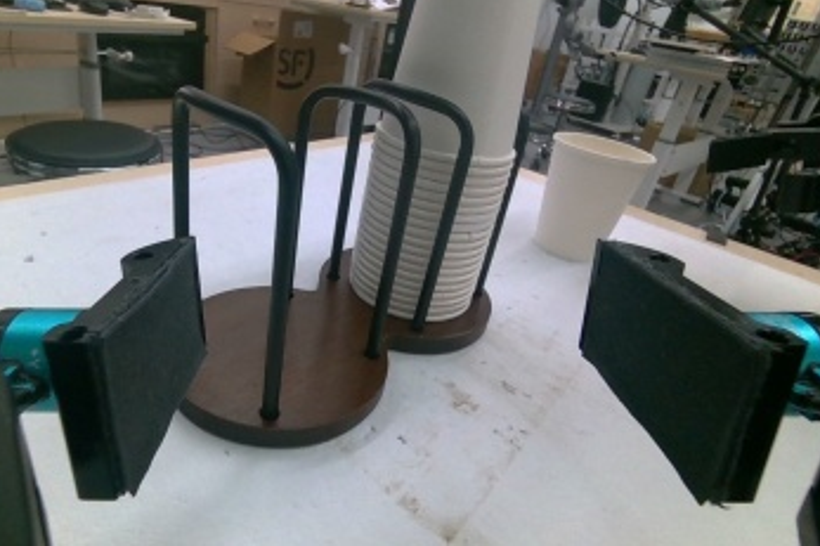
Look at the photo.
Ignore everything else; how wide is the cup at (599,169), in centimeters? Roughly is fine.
My estimate is 6 cm.

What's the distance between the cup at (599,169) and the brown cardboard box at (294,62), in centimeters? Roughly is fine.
Best guess: 252 cm.

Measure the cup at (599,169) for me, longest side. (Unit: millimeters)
Approximately 109 mm.

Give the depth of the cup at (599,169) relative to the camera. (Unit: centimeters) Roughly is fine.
38 cm or so.

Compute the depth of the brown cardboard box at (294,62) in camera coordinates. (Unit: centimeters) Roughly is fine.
About 266 cm from the camera.

